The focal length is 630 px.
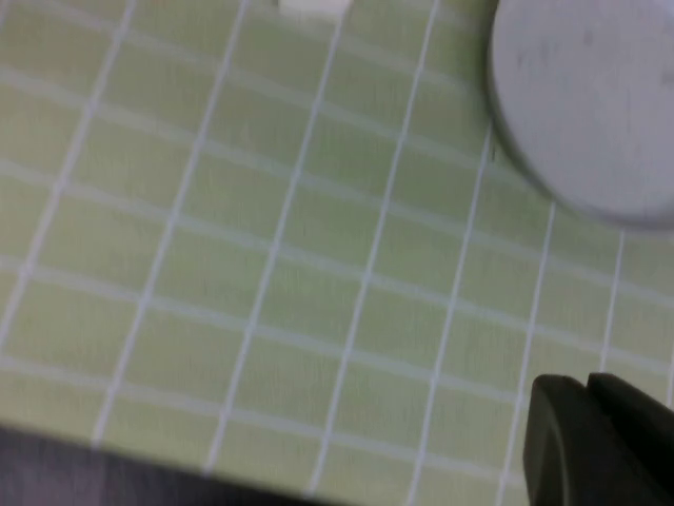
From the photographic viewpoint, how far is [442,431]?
0.330m

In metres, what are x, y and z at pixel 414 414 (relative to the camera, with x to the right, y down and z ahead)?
(0.042, 0.079, 0.327)

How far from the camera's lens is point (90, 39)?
0.312 metres

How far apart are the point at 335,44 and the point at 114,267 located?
17.1 cm

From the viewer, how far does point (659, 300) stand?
15.38 inches

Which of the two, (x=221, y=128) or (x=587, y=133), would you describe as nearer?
(x=221, y=128)

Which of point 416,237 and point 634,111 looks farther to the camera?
point 634,111

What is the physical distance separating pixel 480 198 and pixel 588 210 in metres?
0.073

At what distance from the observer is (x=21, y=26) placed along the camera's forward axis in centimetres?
30.3

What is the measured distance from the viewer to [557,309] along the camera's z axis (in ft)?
1.202

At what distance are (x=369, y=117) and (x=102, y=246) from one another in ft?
0.514

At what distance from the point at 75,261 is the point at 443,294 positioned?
186mm

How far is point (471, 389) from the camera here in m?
0.340

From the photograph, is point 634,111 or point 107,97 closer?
point 107,97

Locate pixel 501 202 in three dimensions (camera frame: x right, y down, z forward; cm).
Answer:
(9.7, -3.4, 36.9)

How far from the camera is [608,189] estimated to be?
395 millimetres

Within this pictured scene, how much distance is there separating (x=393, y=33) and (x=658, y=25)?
0.204 metres

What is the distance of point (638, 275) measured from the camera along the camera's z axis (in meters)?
0.389

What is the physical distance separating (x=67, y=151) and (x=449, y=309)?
20.7cm

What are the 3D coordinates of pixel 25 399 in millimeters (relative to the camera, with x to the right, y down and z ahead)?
(-131, 59, 273)

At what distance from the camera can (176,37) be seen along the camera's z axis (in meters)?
0.326
